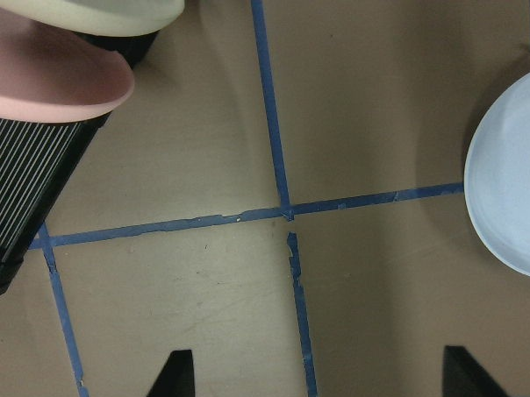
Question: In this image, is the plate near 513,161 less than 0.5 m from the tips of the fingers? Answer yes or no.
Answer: yes

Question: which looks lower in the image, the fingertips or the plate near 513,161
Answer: the fingertips

